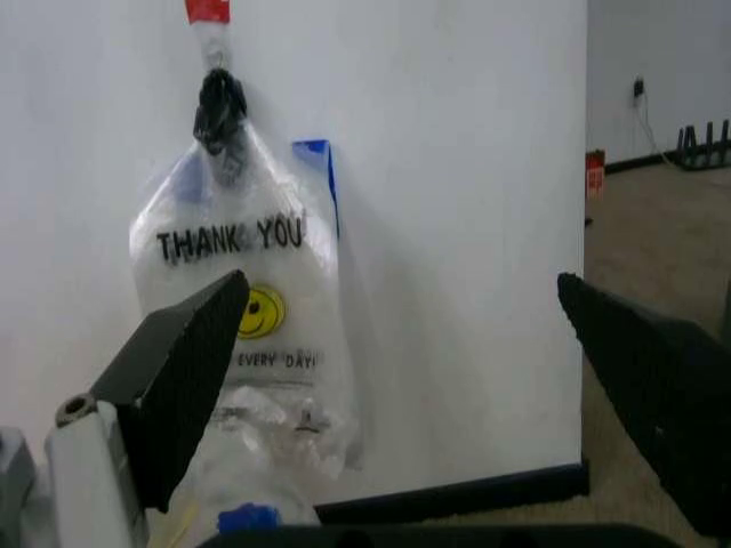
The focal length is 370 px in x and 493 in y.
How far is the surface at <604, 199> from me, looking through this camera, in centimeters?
214.7 cm, roughly.

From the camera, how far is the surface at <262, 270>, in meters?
It's 0.525 m away.

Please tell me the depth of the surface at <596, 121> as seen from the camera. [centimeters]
About 248.4 cm.

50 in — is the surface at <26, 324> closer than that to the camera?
yes

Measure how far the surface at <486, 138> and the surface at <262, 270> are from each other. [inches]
Roughly 13.7 in.

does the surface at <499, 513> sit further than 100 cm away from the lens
no

